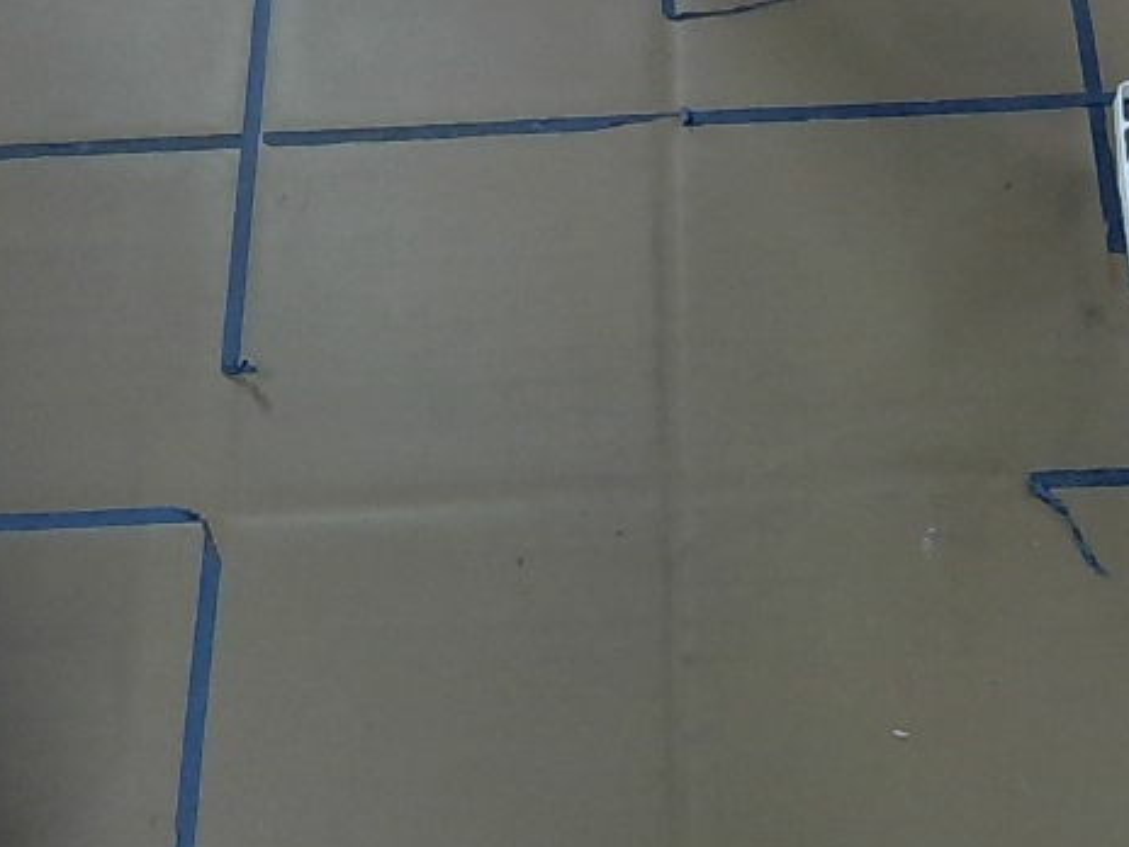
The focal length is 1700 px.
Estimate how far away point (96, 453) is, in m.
0.91
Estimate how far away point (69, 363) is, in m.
0.94
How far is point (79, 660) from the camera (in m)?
0.87
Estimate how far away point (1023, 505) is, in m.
0.87
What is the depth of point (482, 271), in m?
0.95
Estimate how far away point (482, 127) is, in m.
0.99
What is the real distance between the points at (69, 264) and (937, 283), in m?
0.49
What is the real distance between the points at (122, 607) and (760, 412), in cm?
34.7
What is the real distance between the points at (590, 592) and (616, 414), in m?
0.10
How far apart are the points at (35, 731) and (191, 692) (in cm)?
7.9
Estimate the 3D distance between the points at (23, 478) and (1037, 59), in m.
0.62
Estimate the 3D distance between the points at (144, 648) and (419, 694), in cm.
14.6
